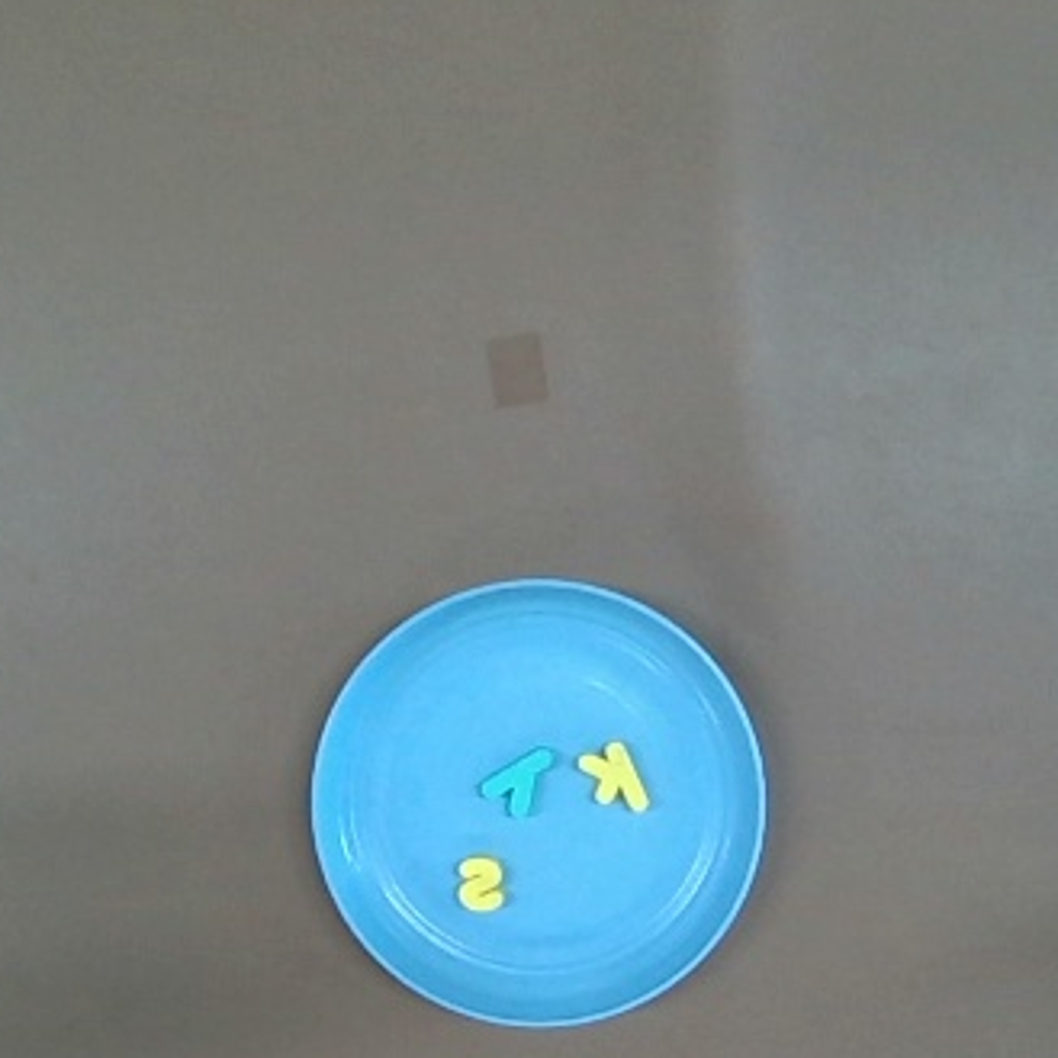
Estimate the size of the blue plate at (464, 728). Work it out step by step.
Actual span ≈ 19.7 cm
Opposite edges: (313, 802), (763, 802)
Span in pixels = 763 - 313 = 450 px
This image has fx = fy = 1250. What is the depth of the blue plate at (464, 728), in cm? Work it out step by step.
Distance = focal length · actual span / span in pixels = 1250 · 19.7 / 450 = 54.7 cm
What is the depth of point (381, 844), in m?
0.561
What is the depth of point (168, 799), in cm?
56.9
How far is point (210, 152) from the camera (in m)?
0.535
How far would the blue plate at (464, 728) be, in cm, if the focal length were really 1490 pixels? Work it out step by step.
Distance = focal length · actual span / span in pixels = 1490 · 19.7 / 450 = 65.2 cm
